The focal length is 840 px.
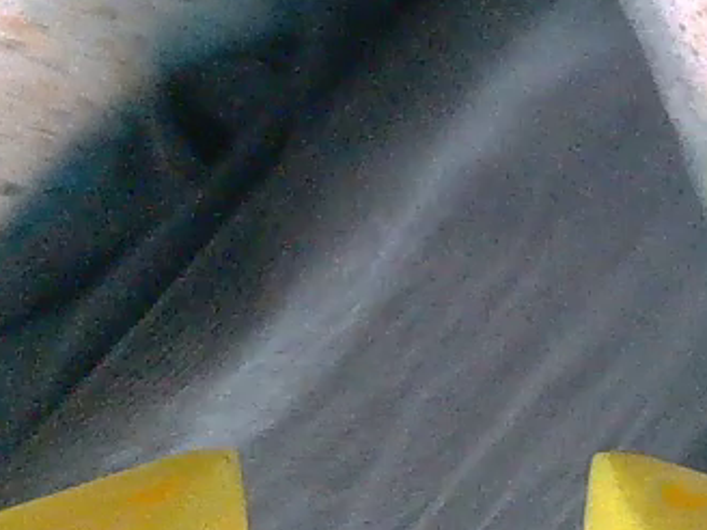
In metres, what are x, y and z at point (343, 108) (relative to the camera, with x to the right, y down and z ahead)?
(-0.002, -0.026, 0.140)

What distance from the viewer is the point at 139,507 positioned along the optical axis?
79 millimetres

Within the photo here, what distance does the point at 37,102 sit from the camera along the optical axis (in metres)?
0.121

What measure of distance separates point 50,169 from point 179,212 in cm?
2.1

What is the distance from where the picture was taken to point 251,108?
0.136 meters

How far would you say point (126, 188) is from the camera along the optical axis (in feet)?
0.452

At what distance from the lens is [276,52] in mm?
140

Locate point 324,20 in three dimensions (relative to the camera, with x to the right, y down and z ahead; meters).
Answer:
(-0.005, -0.041, 0.139)

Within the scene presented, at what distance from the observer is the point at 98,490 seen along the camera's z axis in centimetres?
8.2

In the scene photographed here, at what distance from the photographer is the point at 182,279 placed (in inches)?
5.50

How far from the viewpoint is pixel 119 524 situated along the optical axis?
7.6 centimetres

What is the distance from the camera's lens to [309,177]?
140 millimetres

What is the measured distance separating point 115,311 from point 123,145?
2.7 centimetres

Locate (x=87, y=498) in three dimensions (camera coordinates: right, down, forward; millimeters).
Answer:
(-24, 21, 80)

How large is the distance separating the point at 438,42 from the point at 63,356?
80 mm

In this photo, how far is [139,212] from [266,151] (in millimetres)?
23
